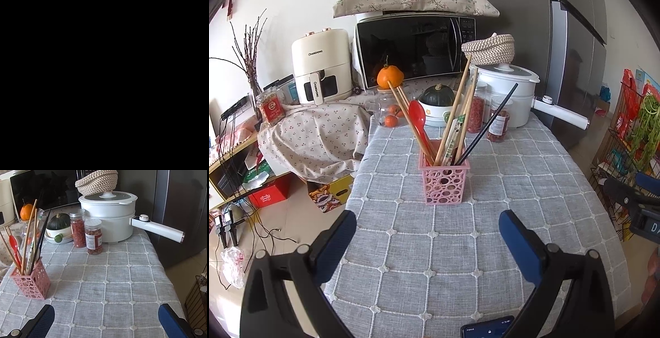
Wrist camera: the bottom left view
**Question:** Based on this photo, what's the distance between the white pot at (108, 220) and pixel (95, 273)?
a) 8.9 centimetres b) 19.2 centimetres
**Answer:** b)

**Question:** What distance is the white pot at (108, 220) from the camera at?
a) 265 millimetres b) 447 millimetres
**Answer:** b)

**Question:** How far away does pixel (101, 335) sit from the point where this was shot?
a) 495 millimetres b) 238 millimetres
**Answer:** b)

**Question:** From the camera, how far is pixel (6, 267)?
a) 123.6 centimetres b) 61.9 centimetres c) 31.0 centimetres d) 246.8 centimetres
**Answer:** b)

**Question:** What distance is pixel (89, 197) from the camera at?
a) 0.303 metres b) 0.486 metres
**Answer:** b)

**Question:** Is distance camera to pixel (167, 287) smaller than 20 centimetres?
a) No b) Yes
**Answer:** a)

